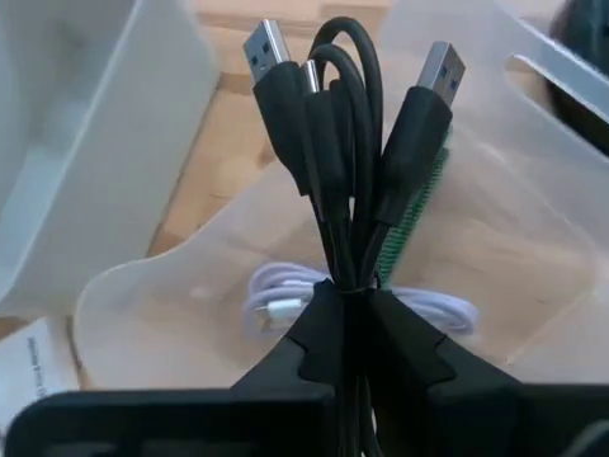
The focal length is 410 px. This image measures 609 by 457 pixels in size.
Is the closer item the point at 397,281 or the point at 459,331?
the point at 459,331

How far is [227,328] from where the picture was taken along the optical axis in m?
0.226

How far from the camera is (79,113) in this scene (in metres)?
0.287

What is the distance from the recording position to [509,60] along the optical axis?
20.9 centimetres

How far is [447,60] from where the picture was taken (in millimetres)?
106

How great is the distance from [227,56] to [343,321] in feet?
0.756

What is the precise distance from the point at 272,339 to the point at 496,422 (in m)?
0.186

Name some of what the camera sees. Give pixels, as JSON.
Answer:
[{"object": "white cable", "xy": [286, 298]}]

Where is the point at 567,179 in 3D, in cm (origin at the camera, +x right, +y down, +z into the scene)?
(12.5, -2.3, 19.1)

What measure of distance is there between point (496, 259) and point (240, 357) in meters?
0.140

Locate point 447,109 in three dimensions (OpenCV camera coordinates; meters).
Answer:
(0.037, -0.030, 0.104)

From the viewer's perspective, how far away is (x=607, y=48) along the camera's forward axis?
0.172m

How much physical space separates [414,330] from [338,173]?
0.040 m

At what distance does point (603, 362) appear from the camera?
17.4cm

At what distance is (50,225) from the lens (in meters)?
0.175

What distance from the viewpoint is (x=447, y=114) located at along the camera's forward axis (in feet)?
0.343

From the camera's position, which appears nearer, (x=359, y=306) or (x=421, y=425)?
(x=421, y=425)

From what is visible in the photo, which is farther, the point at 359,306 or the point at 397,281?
the point at 397,281
